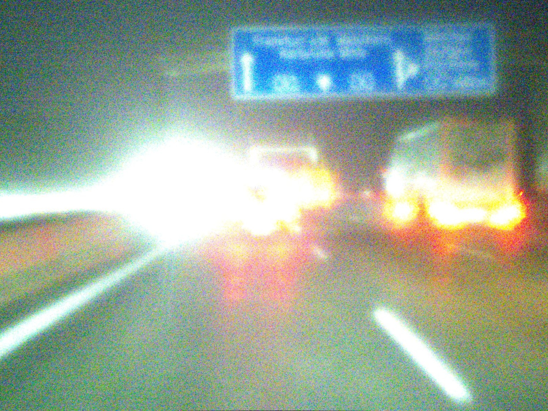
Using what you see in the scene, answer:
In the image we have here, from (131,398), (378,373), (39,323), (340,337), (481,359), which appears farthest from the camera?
(39,323)

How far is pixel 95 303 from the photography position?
16132mm

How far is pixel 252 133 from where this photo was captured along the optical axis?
5798 cm

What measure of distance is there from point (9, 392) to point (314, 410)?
2.40m

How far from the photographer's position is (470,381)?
372 inches

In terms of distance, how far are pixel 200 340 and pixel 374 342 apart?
1.84 meters

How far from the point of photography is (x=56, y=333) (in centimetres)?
1284

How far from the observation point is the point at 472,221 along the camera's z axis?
128ft

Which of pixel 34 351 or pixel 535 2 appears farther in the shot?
pixel 535 2

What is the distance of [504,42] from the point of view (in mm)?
57748

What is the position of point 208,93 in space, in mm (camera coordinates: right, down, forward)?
(-3211, -5454, 57539)

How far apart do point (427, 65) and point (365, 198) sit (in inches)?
282

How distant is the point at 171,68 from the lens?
190 feet

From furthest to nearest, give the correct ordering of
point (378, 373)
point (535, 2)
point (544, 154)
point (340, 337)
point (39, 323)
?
point (535, 2), point (544, 154), point (39, 323), point (340, 337), point (378, 373)

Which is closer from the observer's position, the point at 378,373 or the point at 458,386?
the point at 458,386

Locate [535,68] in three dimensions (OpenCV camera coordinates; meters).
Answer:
(12.82, -6.66, 57.47)

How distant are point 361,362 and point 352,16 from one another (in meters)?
48.2

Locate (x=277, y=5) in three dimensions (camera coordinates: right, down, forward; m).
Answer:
(0.16, -9.71, 57.37)

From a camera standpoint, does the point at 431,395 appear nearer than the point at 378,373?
Yes

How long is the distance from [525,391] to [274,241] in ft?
74.0

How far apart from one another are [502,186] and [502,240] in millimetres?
1809

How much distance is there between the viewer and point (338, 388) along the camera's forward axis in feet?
30.3

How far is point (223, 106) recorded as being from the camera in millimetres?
57822
